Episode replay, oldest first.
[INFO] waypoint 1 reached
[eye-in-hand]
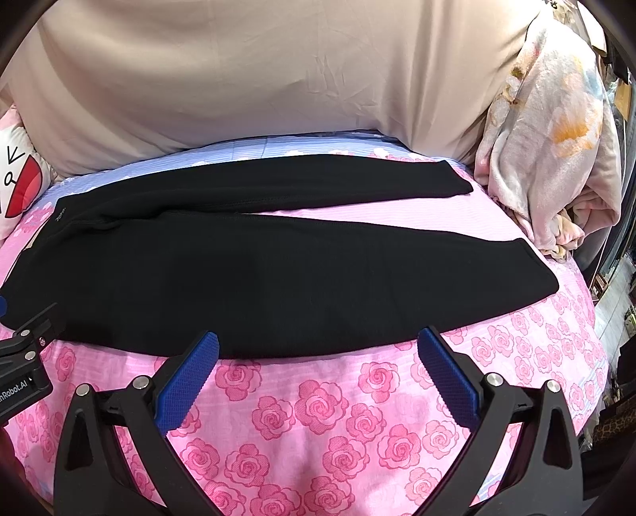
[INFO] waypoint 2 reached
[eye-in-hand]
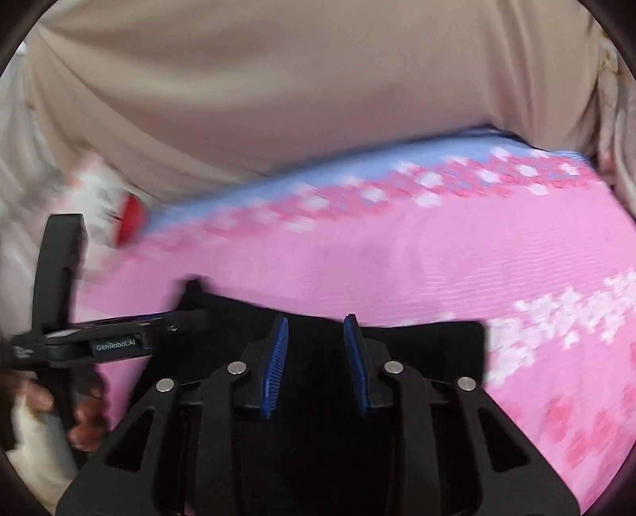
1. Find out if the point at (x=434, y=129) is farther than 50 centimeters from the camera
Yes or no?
No
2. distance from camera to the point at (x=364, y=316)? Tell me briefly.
Estimated at 22.5 centimeters.
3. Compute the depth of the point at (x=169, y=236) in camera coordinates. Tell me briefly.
It's 56.8 centimeters away.
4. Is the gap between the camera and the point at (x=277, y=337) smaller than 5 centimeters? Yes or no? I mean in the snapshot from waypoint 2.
No
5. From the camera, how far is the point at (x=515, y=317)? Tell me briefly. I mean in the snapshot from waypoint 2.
It's 15.9 centimeters away.
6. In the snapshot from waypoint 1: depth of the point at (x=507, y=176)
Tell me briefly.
38.0 centimeters or so.
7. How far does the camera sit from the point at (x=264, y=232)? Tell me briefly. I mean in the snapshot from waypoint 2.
I'd estimate 40.1 centimeters.
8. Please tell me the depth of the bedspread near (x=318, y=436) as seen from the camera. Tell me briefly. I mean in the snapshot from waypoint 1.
I'd say 15.3 centimeters.
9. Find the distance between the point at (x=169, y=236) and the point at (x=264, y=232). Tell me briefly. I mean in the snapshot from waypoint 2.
Looks like 34.8 centimeters.
